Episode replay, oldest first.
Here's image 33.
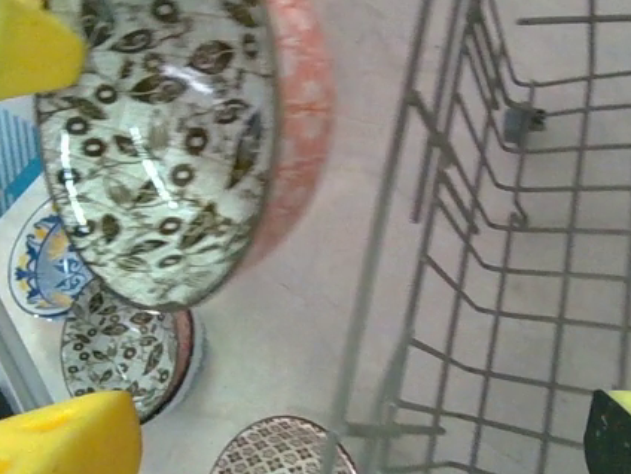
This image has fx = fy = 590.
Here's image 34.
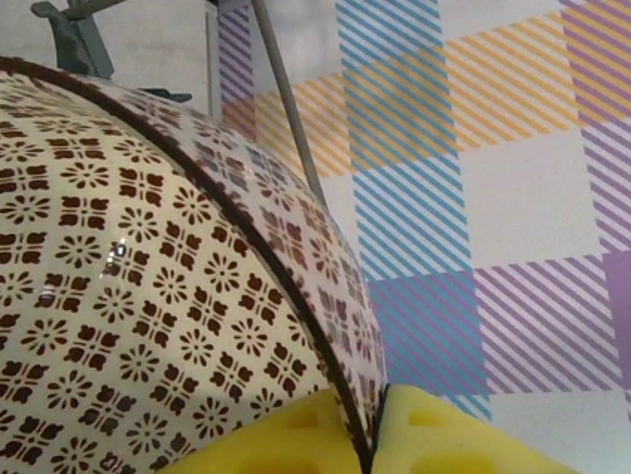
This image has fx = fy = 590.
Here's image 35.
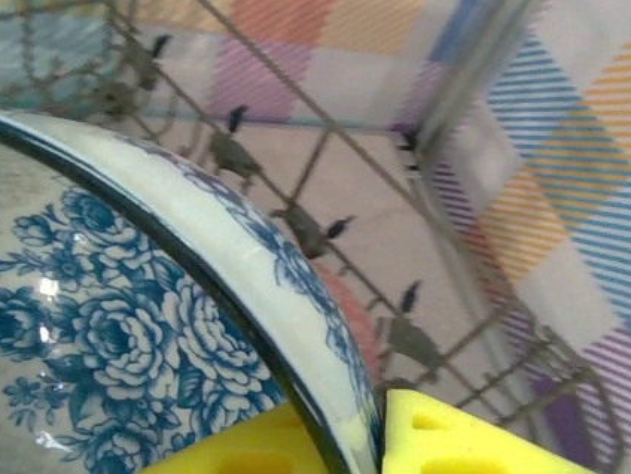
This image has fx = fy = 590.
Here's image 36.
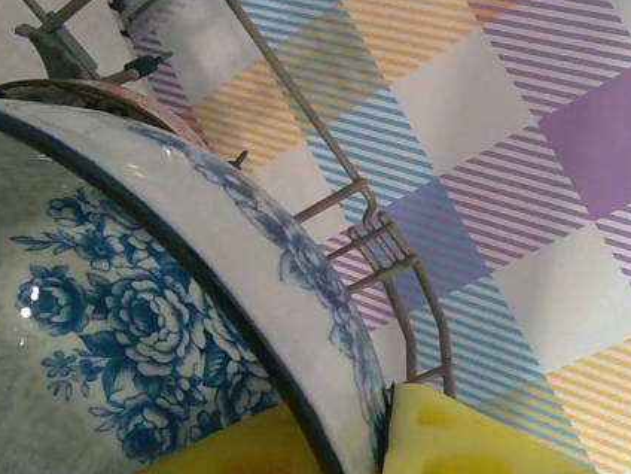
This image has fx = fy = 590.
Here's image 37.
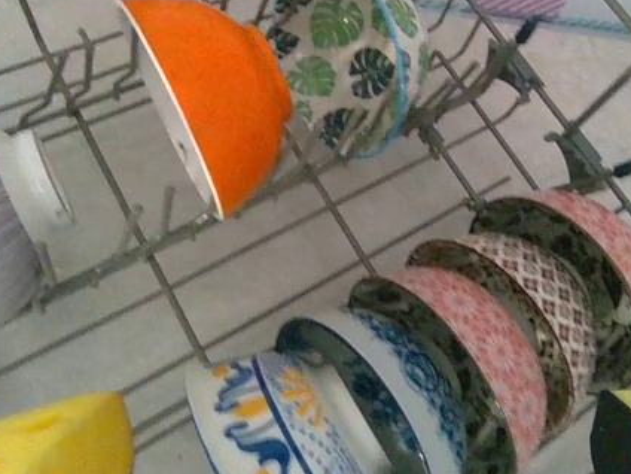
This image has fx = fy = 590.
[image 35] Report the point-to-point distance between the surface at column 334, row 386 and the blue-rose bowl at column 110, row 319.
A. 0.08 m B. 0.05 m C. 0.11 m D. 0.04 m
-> A
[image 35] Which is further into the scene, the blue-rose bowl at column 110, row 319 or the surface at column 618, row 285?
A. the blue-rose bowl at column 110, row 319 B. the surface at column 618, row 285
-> B
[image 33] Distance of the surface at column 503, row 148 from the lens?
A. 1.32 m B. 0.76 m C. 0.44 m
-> C
